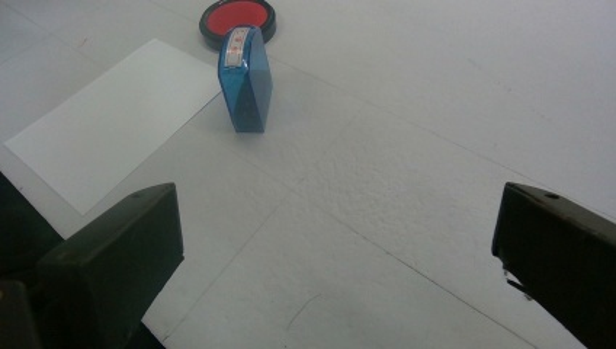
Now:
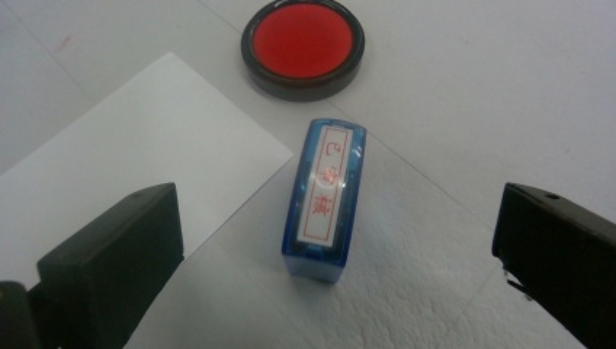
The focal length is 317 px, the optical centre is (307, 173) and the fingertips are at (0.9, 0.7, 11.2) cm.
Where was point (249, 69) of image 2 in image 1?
[204, 35]
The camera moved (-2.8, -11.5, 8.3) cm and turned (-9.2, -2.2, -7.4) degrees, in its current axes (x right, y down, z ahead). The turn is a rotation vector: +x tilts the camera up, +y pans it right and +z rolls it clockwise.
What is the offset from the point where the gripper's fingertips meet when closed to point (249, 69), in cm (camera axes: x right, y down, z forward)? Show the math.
Match in image 1: (204, 35)
Lens distortion: small
Corrected for the turn = (204, 35) rotated by (9.2, 2.2, 7.4) degrees = (232, -41)
Parallax in y = -41 - 69 = -110 px
Pixels from centre = -41 - 173 = -214 px
Depth = (focal length * move down - pixels from centre * move ahead) / parallax = (317 * (-11.5) - (-214) * 8.3) / (-110) = (-3645.5 - (-1776.2)) / (-110) = -1869.3 / (-110) = 17.0 cm
Right of the camera = (x - centre x) * depth / focal length = (249 - 307) * 17.0 / 317 = -3.1 cm
Down from the camera = (y - centre y) * depth / focal length = (69 - 173) * 17.0 / 317 = -5.6 cm
From the fingertips = (right, down, depth) - fingertips = (-3.1, -5.6, 17.0) - (0.9, 0.7, 11.2) = (-4.0, -6.3, 5.8) cm
Between the fingers? no
